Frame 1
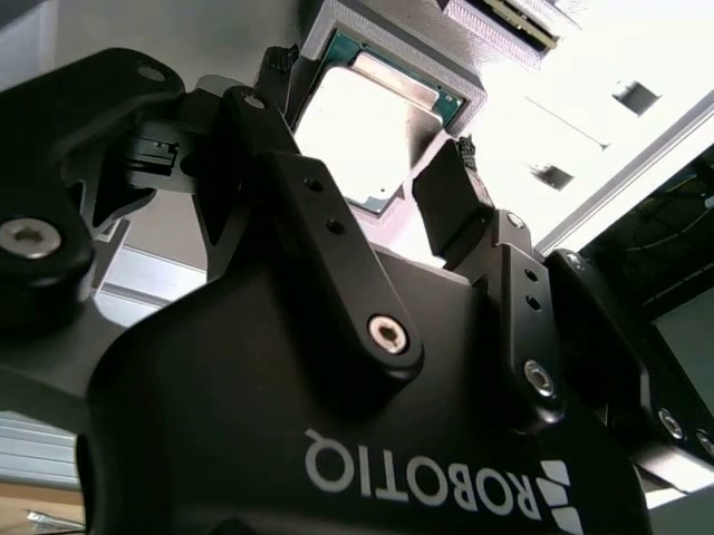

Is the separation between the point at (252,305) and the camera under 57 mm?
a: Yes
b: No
b
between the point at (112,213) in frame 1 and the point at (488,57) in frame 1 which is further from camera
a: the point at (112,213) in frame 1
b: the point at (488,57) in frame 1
b
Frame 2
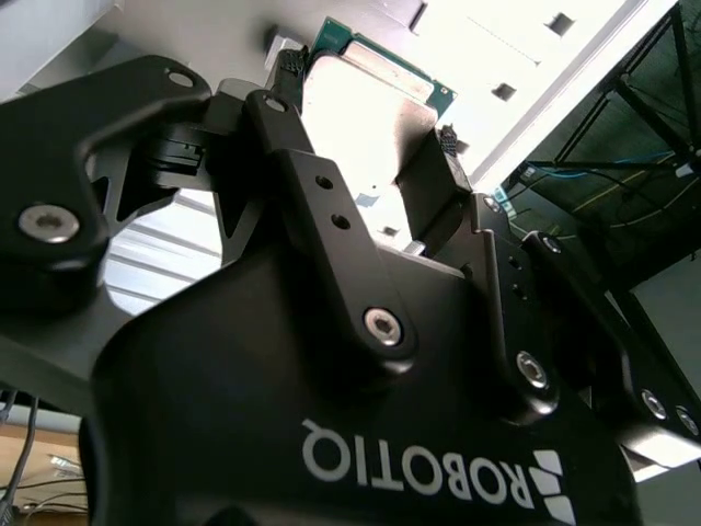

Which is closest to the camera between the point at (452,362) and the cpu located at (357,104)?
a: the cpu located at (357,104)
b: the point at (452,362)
b
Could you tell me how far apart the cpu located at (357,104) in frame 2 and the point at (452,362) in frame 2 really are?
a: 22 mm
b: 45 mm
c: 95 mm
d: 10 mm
c
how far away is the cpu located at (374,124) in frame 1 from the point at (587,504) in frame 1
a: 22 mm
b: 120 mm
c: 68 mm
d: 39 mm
b
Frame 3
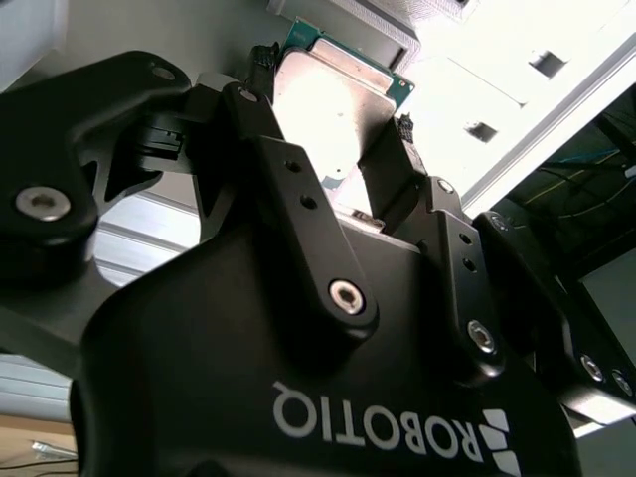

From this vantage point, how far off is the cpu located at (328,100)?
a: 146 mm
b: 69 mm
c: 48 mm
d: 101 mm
a
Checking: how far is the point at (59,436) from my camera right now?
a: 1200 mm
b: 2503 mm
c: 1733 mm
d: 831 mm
d
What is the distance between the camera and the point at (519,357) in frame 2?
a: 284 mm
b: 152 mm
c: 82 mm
c
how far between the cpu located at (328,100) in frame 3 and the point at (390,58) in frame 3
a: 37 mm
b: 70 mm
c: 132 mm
a
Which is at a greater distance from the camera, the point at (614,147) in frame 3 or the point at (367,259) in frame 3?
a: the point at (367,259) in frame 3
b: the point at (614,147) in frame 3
b
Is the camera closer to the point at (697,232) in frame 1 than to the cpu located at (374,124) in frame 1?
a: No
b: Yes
a
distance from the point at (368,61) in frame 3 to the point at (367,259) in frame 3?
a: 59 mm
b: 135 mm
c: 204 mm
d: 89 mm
d
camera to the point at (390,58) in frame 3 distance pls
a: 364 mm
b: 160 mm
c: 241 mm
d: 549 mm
b
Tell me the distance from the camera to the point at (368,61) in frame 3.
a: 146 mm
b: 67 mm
a
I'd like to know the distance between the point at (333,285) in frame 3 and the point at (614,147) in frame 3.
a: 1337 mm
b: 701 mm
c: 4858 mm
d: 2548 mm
a
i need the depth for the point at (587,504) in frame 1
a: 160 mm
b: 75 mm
b
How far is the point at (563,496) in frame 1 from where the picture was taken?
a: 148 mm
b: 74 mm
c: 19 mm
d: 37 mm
b
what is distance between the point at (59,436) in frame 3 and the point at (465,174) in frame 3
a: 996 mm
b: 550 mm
a
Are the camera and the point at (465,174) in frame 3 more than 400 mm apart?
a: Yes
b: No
b
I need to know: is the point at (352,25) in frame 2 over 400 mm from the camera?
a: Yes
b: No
b
